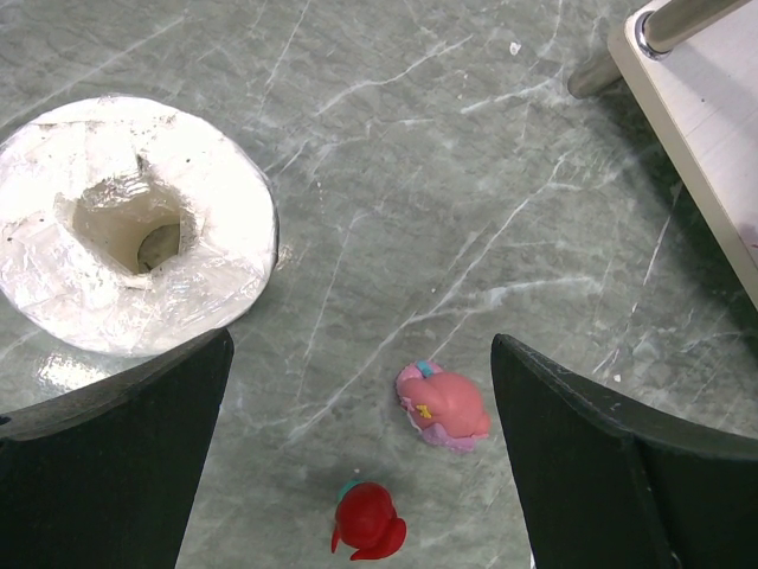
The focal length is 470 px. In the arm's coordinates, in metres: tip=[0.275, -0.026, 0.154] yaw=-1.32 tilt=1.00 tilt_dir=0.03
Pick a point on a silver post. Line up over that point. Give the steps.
Silver post: at (675, 23)
Spot straight below the gripper: (295, 333)
Error right in the picture ≈ 0.202 m
Error up in the picture ≈ 0.184 m
Picture right, in the arm's axes = (cos(yaw), sin(yaw)) = (cos(-1.32), sin(-1.32)) = (0.248, -0.969)
Picture up, in the arm's axes = (-sin(yaw), cos(yaw)) = (0.969, 0.248)
Move = error right × picture right + error up × picture up = 0.202 × (0.248, -0.969) + 0.184 × (0.969, 0.248) = (0.228, -0.150) m
New position = tip + move = (0.275, -0.026) + (0.228, -0.150) = (0.503, -0.176) m
Length of the move = √(0.228² + (-0.150)²) = 0.273 m
Lined up before moving (within 0.02 m)? 0.273 ≥ 0.02, so no
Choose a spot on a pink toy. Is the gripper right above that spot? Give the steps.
Pink toy: at (443, 403)
Spot straight below the gripper: (295, 333)
Error right in the picture ≈ 0.073 m
Error up in the picture ≈ -0.036 m
Picture right, in the arm's axes = (cos(yaw), sin(yaw)) = (cos(-1.32), sin(-1.32)) = (0.248, -0.969)
Picture up, in the arm's axes = (-sin(yaw), cos(yaw)) = (0.969, 0.248)
Move = error right × picture right + error up × picture up = 0.073 × (0.248, -0.969) + (-0.036) × (0.969, 0.248) = (-0.017, -0.080) m
New position = tip + move = (0.275, -0.026) + (-0.017, -0.080) = (0.258, -0.106) m
Length of the move = √((-0.017)² + (-0.080)²) = 0.082 m
Lined up (within 0.02 m)? 0.082 ≥ 0.02, so no
